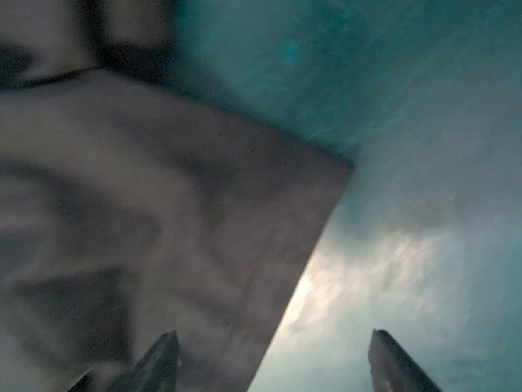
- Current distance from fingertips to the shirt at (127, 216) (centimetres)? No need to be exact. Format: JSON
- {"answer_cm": 8}
